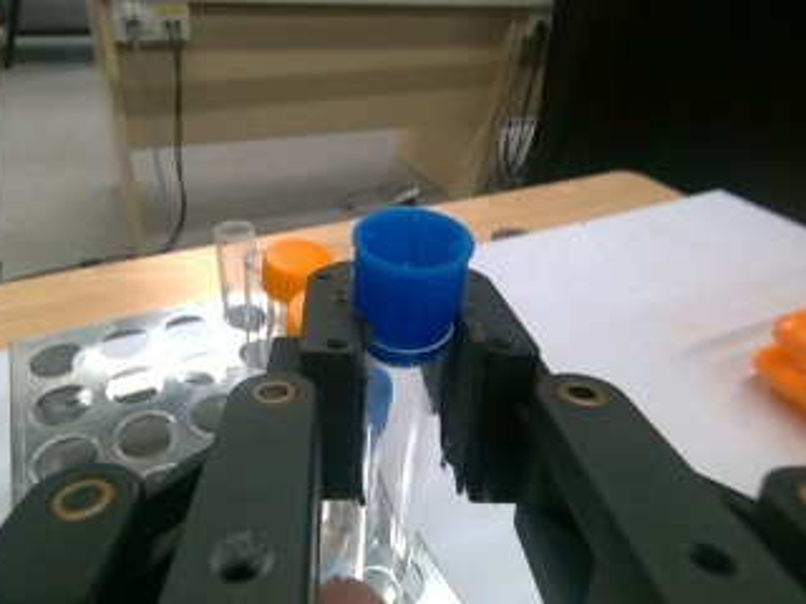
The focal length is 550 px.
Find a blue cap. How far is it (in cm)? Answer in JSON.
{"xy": [421, 295], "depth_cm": 8.7}
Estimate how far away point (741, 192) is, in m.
1.113
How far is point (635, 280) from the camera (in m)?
0.405
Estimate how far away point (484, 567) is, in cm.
22.0
